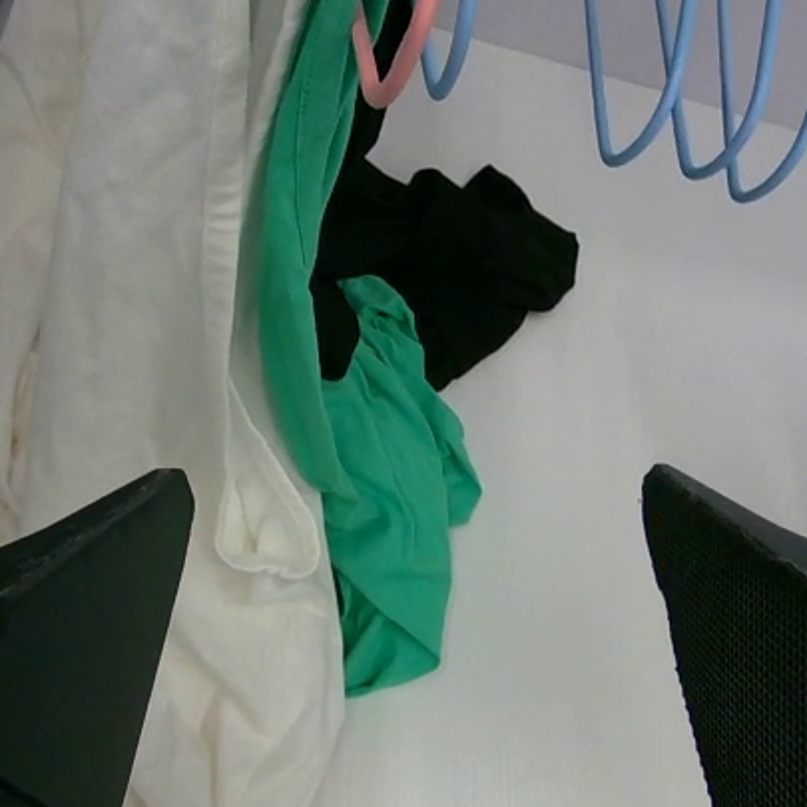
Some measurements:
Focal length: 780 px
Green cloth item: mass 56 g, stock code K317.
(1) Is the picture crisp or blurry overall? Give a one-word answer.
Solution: Blurry
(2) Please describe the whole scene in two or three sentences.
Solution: White, green and black cloth items, which look like clothes, hang or lie against a pale surface on the left and in the middle. Pink and blue hanger-like loops show along the top edge. Two dark gripper fingers come in from the left and right sides.
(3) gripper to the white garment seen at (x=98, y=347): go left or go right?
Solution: left
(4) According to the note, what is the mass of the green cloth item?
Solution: 56 g
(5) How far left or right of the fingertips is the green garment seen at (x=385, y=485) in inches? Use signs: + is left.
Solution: +0.5
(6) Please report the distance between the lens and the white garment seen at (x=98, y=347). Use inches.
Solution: 9.5
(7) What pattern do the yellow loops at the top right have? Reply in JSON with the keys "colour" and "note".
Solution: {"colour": "light blue", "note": "The loops at the top right are light blue, not yellow, and they look plain with no pattern."}
